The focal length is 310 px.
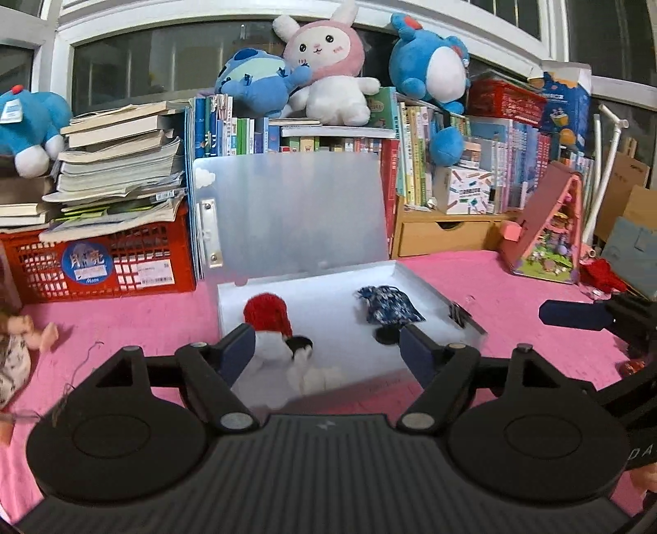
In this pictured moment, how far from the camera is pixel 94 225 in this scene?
30.7 centimetres

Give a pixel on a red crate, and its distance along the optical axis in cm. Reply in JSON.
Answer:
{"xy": [103, 263], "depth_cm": 40.0}

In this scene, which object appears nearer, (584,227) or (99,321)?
(99,321)

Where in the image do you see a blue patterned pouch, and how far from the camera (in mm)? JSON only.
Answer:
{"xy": [388, 306], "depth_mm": 390}

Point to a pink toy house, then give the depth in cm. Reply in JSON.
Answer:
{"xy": [550, 230], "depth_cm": 51.8}

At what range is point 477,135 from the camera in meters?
0.65

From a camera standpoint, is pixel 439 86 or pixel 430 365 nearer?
pixel 430 365

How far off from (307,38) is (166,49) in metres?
0.37

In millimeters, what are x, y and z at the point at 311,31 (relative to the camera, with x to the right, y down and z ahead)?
(-32, -445, 481)

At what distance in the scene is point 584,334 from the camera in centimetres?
37.5

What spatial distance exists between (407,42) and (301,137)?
0.33 metres

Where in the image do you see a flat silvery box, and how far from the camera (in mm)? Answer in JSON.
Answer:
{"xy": [329, 300], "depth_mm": 447}

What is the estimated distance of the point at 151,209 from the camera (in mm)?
325

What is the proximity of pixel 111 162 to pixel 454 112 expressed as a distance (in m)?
0.67

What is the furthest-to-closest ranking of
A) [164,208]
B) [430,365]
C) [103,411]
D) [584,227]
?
[584,227]
[164,208]
[430,365]
[103,411]

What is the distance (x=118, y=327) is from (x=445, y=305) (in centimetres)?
46.9

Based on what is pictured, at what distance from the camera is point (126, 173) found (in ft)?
1.17

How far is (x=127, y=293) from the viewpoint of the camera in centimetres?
43.1

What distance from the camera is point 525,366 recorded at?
0.263ft

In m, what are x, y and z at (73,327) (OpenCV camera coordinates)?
(-0.383, 0.105, 0.334)

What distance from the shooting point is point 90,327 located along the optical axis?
343 millimetres
